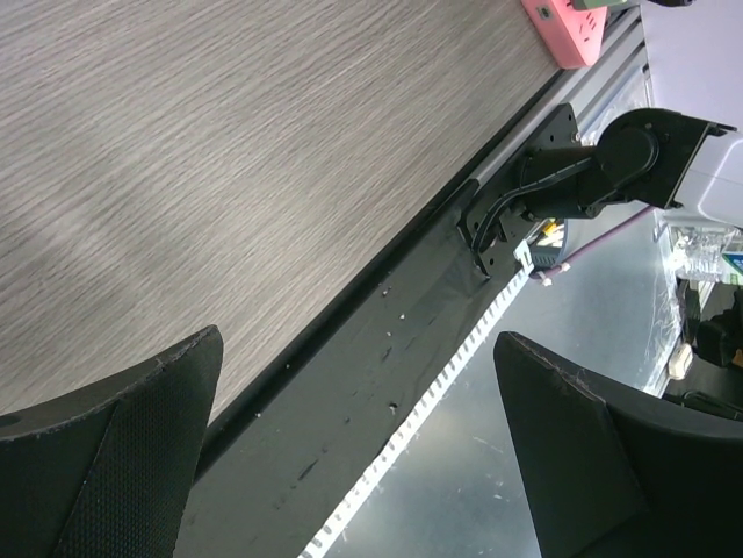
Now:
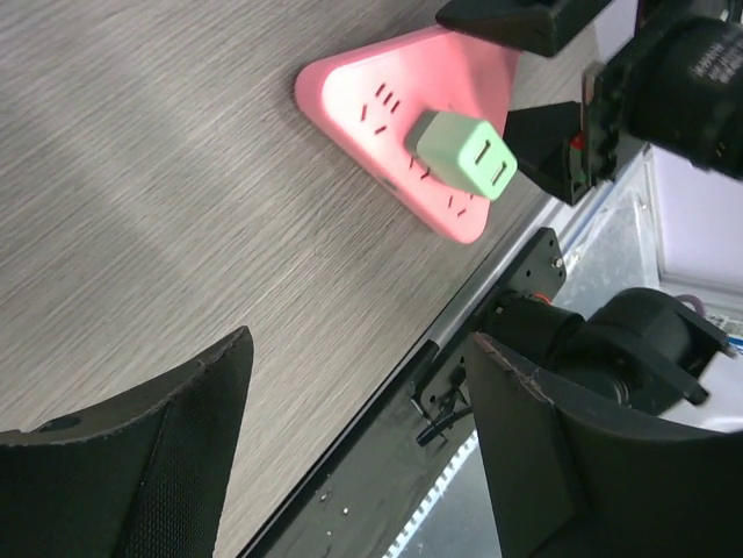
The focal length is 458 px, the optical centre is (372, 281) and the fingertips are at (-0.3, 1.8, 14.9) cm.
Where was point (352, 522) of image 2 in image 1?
[408, 330]
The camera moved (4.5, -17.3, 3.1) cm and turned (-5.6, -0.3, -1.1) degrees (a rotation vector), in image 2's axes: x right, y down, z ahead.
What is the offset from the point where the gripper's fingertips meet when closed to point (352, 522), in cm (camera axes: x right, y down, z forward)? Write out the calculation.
Same point in image 1: (408, 330)
Lens distortion: small
Corrected for the turn = (408, 330) rotated by (5.6, 0.3, 1.1) degrees = (410, 286)
Disparity in y = 286 − 522 = -236 px
Pixels from centre = 286 − 281 = 5 px
Depth = (focal length × move down − pixels from centre × move ahead) ÷ disparity = (458 × (-17.3) − 5 × 3.1) ÷ (-236) = (-7923.4 − 15.5) ÷ (-236) = -7938.9 ÷ (-236) = 33.6 cm
Right of the camera = (x − centre x) × depth ÷ focal length = (352 − 372) × 33.6 ÷ 458 = -1.5 cm
Down from the camera = (y − centre y) × depth ÷ focal length = (522 − 281) × 33.6 ÷ 458 = 17.7 cm
Offset = (right, down, depth) − fingertips = (-1.5, 17.7, 33.6) − (-0.3, 1.8, 14.9) = (-1.2, 15.9, 18.7) cm
Would closing now pinch that exact spot? no
